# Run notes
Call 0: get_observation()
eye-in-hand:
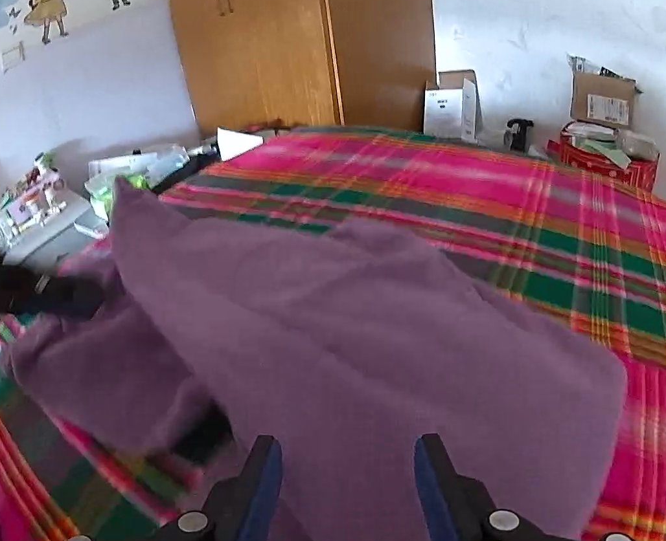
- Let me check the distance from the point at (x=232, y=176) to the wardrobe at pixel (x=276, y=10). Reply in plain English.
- The distance of the point at (x=232, y=176) from the wardrobe at pixel (x=276, y=10) is about 82 cm.
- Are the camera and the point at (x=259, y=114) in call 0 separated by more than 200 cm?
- No
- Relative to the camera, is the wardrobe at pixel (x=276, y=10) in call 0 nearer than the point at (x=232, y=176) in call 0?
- No
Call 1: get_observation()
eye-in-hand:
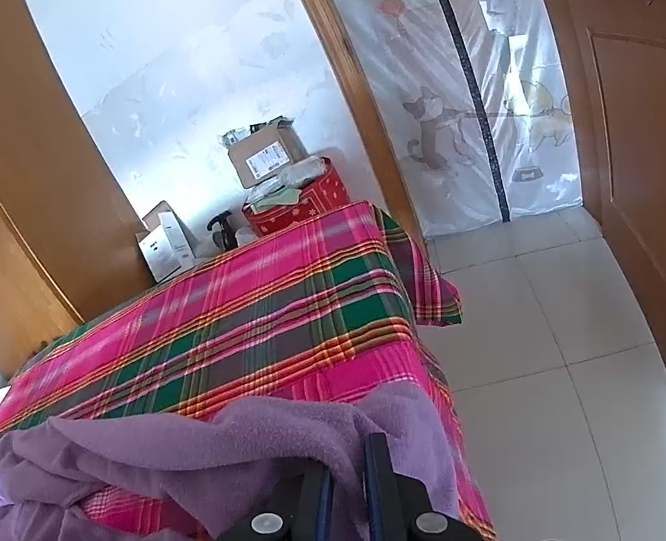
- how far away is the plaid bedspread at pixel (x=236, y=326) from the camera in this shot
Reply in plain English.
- The range from the camera to the plaid bedspread at pixel (x=236, y=326) is 39 cm.
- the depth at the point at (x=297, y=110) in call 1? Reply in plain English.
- The photo places the point at (x=297, y=110) in call 1 at a depth of 128 cm.
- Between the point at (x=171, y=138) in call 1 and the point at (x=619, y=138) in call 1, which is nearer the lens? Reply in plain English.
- Comparing how far the point at (x=619, y=138) in call 1 and the point at (x=171, y=138) in call 1 are from the camera, the nearer is the point at (x=619, y=138) in call 1.
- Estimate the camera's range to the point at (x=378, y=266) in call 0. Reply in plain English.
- The point at (x=378, y=266) in call 0 is at a depth of 23 cm.
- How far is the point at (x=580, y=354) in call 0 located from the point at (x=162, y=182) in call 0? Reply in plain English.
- The point at (x=580, y=354) in call 0 and the point at (x=162, y=182) in call 0 are 89 cm apart.
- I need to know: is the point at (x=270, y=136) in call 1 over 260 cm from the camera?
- No
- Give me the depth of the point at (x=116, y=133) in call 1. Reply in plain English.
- The estimated depth of the point at (x=116, y=133) in call 1 from the camera is 134 cm.
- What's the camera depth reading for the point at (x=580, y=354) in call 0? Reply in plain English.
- The distance between the lens and the point at (x=580, y=354) in call 0 is 18 cm.
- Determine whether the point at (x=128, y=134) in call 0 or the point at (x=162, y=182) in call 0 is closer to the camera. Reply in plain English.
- The nearer to the camera, of the point at (x=128, y=134) in call 0 and the point at (x=162, y=182) in call 0, is the point at (x=162, y=182) in call 0.
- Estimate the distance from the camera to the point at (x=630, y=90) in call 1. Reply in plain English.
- From the lens, the point at (x=630, y=90) in call 1 is about 75 cm away.
